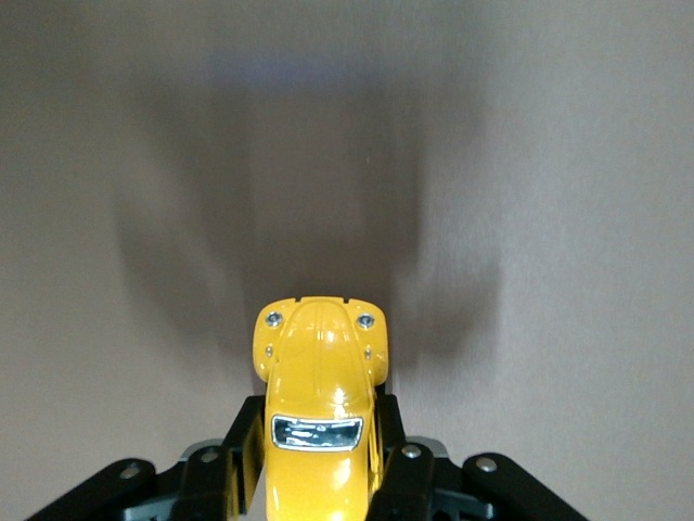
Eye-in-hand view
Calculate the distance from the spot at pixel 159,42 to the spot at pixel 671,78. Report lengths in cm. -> Around 16.2 cm.
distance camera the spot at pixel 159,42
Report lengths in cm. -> I'd say 13.8 cm.
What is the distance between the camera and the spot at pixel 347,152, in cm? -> Its depth is about 14.0 cm.
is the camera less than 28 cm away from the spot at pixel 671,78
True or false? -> true
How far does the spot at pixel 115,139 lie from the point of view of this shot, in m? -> It's roughly 0.148 m from the lens.
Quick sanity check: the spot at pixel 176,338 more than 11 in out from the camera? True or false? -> false
